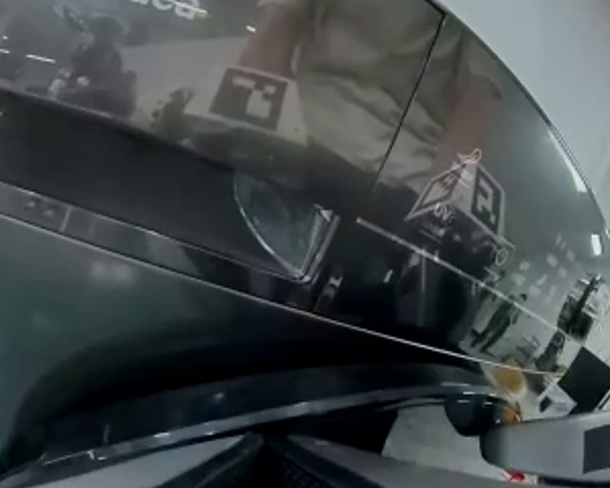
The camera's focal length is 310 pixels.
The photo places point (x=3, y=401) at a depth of 9.5 centimetres.
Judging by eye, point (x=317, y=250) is 11.6 centimetres from the camera.
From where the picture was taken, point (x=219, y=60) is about 8.7 centimetres away.
